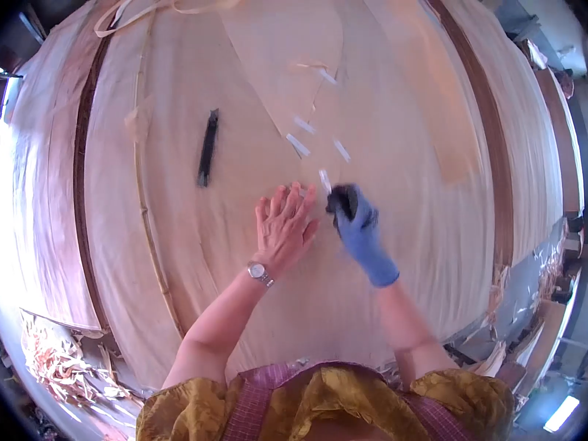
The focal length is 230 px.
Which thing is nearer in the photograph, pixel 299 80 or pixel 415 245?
pixel 299 80

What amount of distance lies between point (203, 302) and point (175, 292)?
0.064 meters

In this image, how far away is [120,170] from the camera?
36.5cm

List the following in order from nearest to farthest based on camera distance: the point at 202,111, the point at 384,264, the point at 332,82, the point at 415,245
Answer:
1. the point at 384,264
2. the point at 202,111
3. the point at 332,82
4. the point at 415,245

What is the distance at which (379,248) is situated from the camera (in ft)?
1.121

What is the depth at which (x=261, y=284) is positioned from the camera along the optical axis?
383mm

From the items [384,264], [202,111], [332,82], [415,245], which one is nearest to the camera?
[384,264]

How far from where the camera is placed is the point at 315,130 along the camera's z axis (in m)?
0.453

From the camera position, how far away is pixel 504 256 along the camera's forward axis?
978 mm

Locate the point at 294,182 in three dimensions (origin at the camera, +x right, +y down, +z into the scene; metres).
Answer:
(0.001, -0.075, 0.448)

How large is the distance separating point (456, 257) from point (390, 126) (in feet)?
1.392

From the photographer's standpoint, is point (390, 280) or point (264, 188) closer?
point (390, 280)

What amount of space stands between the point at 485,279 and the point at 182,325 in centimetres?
95.6

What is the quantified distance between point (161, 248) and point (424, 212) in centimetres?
61.4

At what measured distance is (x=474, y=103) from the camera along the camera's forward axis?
1.820 ft

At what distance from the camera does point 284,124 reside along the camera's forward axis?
1.452 feet

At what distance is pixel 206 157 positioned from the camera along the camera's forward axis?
412mm

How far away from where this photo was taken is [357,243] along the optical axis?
1.136 feet

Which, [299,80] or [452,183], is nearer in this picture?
[299,80]

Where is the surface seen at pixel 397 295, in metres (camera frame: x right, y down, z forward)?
(0.174, 0.129, 0.340)

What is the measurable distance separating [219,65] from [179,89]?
0.105 meters

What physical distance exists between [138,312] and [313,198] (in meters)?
0.471

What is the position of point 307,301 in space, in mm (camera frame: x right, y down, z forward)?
(29, 177, 470)
